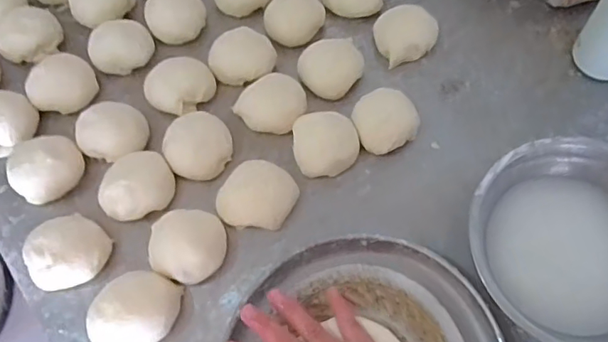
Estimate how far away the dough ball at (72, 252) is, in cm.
47.8
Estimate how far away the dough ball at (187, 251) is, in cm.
49.0
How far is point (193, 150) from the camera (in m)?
0.52
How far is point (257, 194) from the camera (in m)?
0.49
